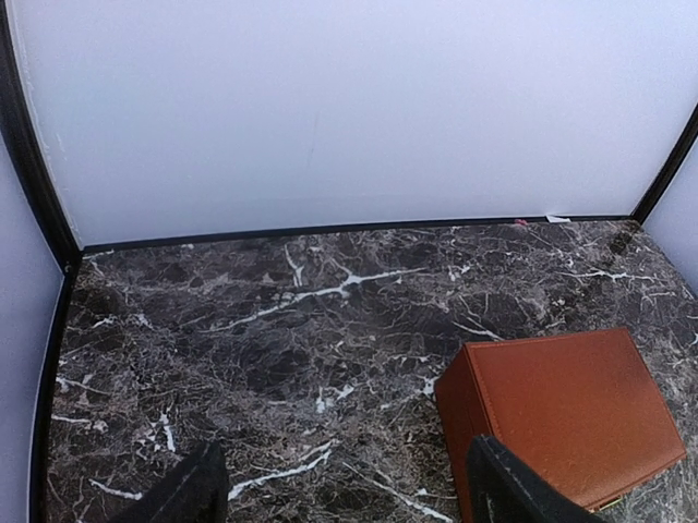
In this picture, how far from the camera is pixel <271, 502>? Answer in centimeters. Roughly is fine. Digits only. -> 27
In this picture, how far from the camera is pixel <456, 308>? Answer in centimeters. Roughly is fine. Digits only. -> 45
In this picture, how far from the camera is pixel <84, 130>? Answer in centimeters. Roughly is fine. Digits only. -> 34
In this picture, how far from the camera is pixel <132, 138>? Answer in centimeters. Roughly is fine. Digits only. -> 37
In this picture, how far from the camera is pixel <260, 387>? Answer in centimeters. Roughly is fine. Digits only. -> 35
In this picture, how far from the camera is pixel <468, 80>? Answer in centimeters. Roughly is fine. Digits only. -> 42
